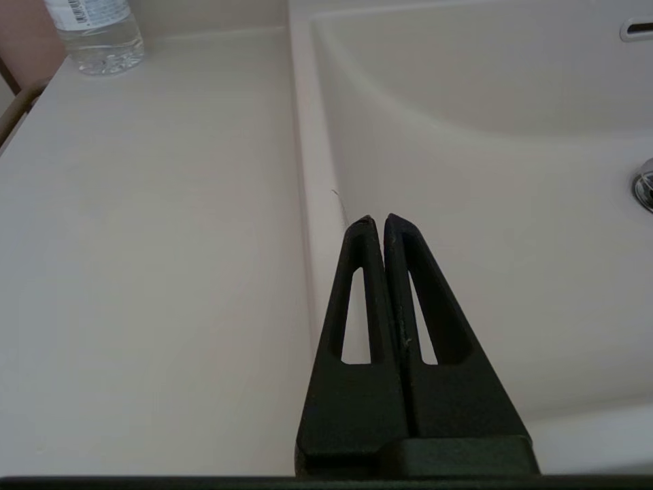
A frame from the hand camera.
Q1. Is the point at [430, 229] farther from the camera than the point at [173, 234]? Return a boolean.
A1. true

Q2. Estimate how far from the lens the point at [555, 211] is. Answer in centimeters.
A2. 36.4 cm

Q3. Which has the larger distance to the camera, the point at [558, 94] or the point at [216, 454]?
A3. the point at [558, 94]

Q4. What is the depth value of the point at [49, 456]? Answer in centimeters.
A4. 21.3 cm

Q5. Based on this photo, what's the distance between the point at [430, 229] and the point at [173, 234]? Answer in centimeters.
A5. 19.1 cm

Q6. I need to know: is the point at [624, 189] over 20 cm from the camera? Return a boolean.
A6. true

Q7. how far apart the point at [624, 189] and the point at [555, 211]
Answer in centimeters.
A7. 7.6 cm

